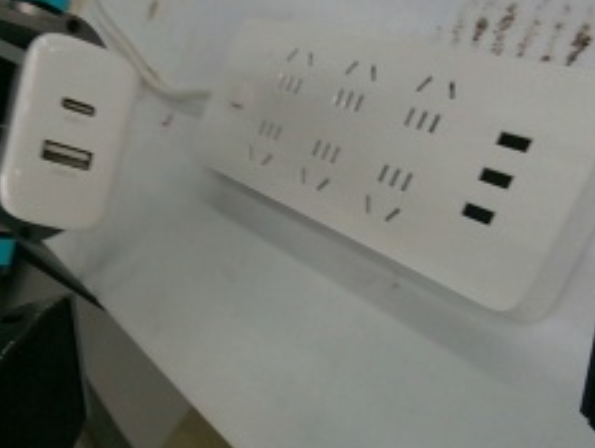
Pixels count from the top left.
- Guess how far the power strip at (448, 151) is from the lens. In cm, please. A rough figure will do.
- 21 centimeters
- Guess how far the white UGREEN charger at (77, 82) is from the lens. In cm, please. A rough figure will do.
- 14 centimeters
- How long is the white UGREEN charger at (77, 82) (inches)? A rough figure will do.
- 2 inches
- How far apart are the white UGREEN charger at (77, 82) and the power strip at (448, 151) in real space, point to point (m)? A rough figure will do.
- 0.14 meters
